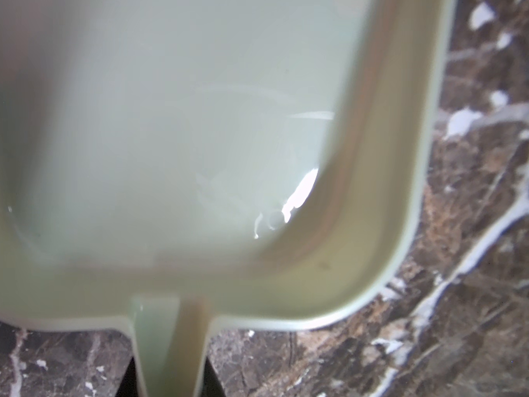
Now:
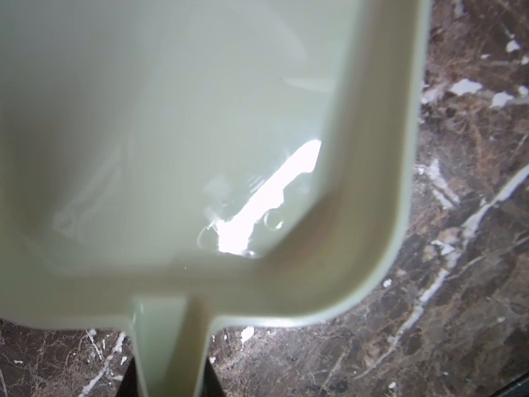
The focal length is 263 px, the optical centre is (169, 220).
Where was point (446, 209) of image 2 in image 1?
[387, 300]
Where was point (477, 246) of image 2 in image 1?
[433, 334]
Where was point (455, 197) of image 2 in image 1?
[399, 282]
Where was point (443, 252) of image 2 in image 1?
[388, 350]
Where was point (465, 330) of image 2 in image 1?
out of view
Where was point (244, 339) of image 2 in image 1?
out of view
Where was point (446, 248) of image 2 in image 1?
[392, 344]
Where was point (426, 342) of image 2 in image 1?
out of view
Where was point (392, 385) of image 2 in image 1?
out of view
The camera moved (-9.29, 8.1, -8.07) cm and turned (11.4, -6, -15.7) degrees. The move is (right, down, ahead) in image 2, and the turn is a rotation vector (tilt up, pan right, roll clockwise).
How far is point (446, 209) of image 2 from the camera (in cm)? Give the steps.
Same point in image 1: (387, 300)
Lens distortion: small
Without the rotation = (387, 300) rotated by (-11.4, 6, 15.7) degrees = (423, 450)
Disparity in y = 450 - 209 = 241 px
Pixels from centre = 450 - 220 = 230 px
Depth = (focal length × move down - pixels from centre × move ahead) / disparity = (263 × 8.1 - 230 × (-8.07)) / 241 = (2130.3 - (-1856.1)) / 241 = 3986.4 / 241 = 16.5 cm
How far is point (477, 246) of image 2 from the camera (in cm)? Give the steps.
Same point in image 1: (433, 334)
Lens distortion: small, but non-square pixels can throw off triangulation
Depth ≈ 16.8 cm
